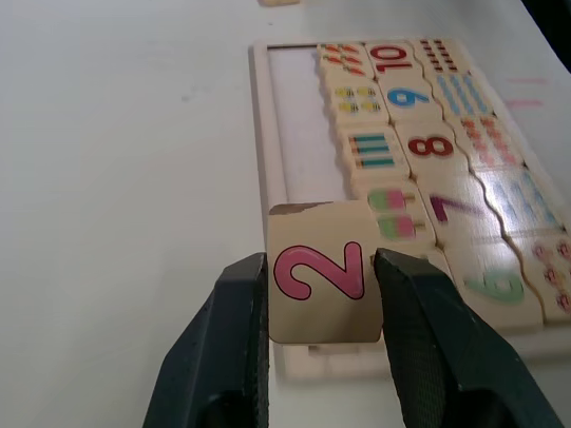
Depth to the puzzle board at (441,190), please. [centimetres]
18.5cm
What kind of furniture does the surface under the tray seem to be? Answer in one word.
Table
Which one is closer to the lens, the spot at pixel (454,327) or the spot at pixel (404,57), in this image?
The spot at pixel (454,327)
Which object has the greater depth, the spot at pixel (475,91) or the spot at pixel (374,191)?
The spot at pixel (475,91)
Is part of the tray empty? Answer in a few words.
Yes, part of it is.
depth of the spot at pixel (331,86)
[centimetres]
22.8cm
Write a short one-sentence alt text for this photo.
A black gripper holds a wooden number tile above a tray of counting puzzle pieces on a white surface.
